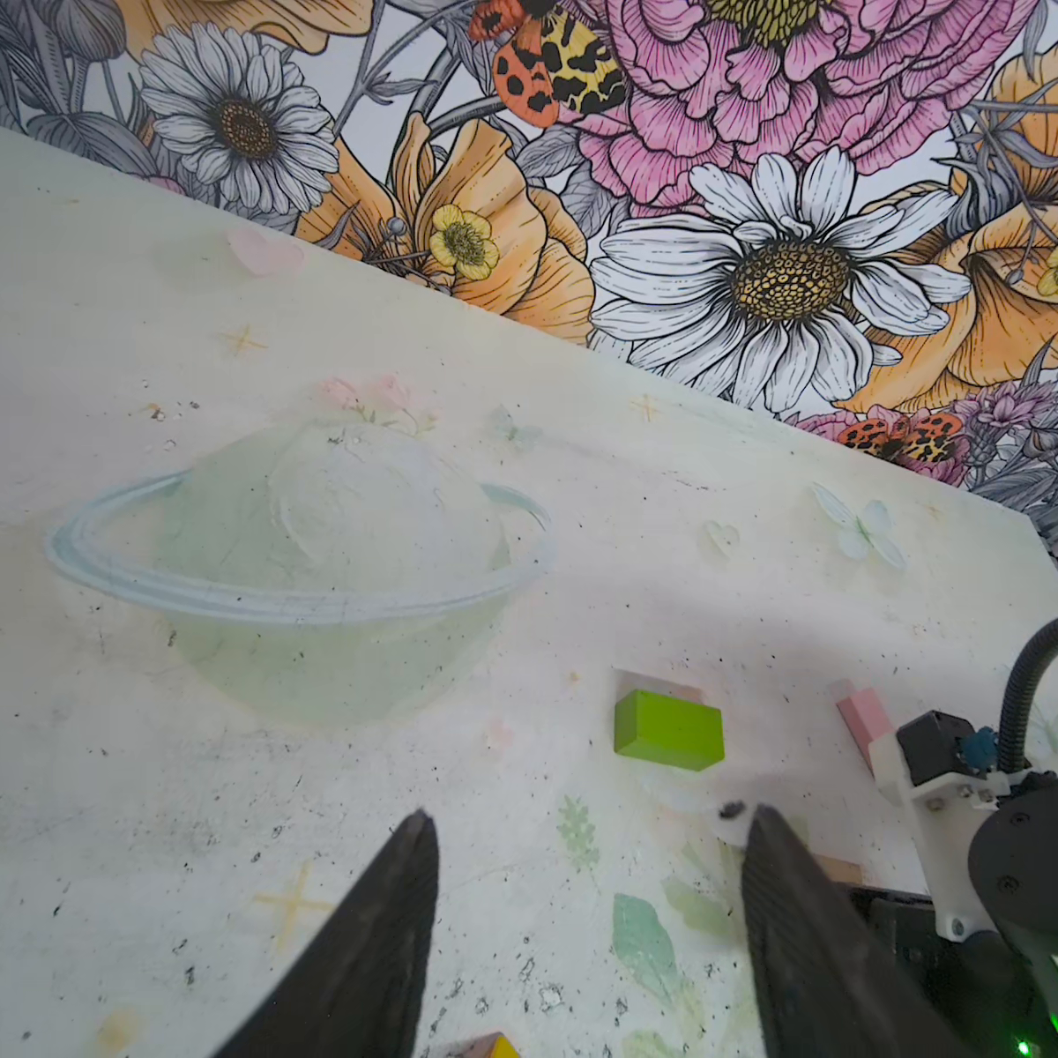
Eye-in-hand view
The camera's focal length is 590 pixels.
**Would pulling the green brick at [665, 729] toward the pink brick at [865, 711] mean dragging it to the right in the image?
Options: no | yes**
yes

**Someone behind the camera is looking at the green brick at [665, 729]. Which way should they turn their head to see the pink brick at [865, 711], left or right?
Options: left | right**
right

